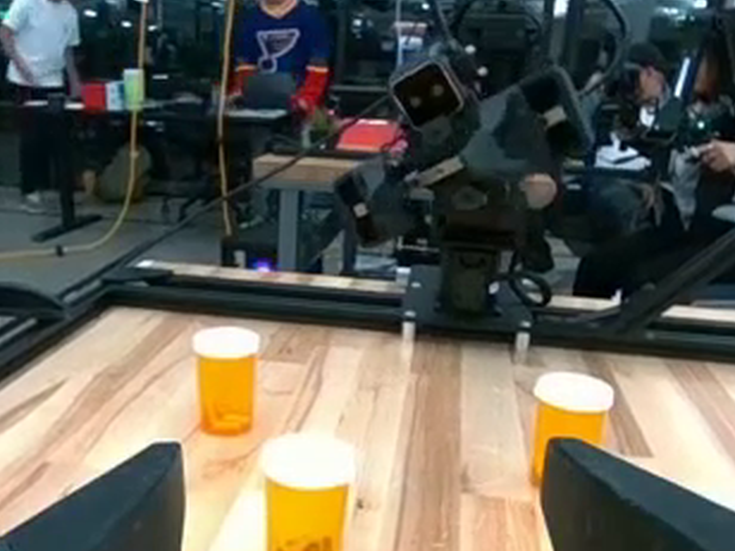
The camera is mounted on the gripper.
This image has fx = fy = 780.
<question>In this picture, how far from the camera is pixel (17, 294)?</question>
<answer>It's 689mm away.</answer>
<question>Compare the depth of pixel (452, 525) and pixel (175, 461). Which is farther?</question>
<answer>The more distant is pixel (452, 525).</answer>
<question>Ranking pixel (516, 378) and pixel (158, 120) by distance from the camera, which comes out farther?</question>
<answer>Looks like pixel (158, 120).</answer>
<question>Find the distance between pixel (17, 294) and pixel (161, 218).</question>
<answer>Roughly 3466mm in a straight line.</answer>
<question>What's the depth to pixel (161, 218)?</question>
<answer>Approximately 4053mm.</answer>
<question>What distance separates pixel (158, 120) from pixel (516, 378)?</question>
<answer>My estimate is 3389mm.</answer>
